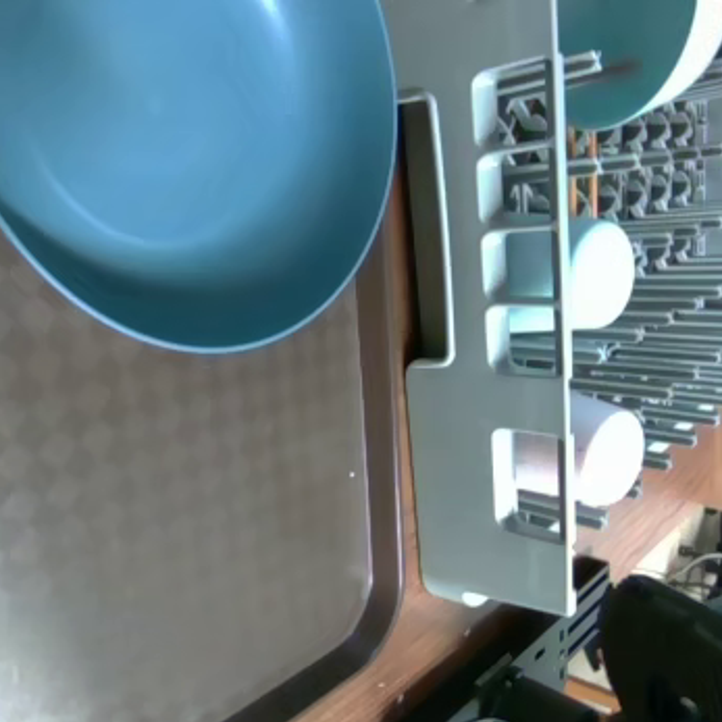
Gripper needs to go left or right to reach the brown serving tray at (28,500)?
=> left
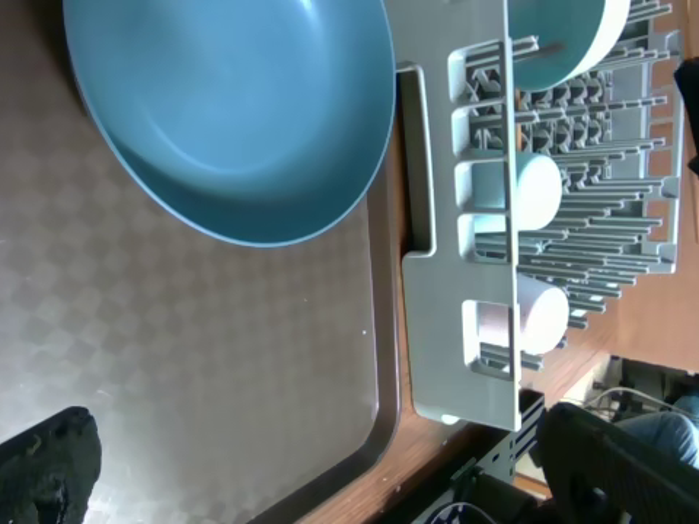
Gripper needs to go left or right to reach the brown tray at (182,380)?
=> left
